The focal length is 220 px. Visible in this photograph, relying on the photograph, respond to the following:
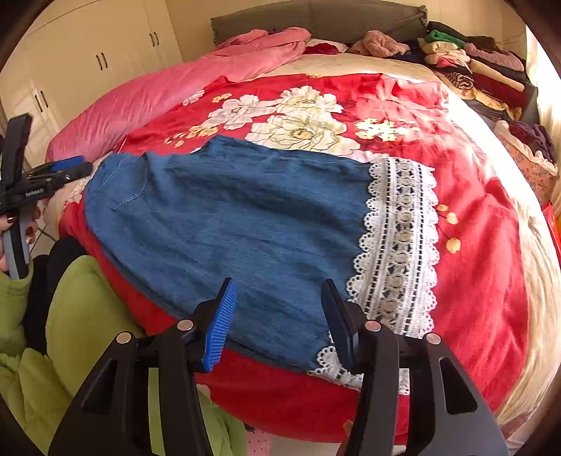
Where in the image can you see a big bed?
(519,316)

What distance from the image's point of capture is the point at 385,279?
0.140 m

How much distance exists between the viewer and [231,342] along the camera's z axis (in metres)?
0.150

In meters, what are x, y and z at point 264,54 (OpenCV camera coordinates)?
(-0.071, -0.879, 0.803)

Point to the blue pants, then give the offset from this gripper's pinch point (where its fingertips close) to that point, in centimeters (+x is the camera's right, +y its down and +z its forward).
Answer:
(228, 225), offset (-4.9, -4.2, 7.5)

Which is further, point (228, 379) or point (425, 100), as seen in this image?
point (425, 100)

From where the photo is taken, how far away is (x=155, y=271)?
0.186 m

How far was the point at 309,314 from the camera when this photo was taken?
0.145 m

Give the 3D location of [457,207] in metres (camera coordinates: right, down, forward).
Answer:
(0.196, -0.026, 0.174)

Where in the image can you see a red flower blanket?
(473, 225)

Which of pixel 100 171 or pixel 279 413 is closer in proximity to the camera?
pixel 279 413

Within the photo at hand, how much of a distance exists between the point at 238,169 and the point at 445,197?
0.238 meters

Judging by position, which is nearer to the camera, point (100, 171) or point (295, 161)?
point (295, 161)

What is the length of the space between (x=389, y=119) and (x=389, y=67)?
889mm

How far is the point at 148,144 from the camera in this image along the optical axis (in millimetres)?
423

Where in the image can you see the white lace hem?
(400,239)

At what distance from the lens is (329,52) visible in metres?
1.181

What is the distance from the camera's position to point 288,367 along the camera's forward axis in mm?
131

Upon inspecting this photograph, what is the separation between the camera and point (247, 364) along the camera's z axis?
14.2 centimetres

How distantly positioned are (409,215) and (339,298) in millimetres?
113

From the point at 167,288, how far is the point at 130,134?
55.2 centimetres
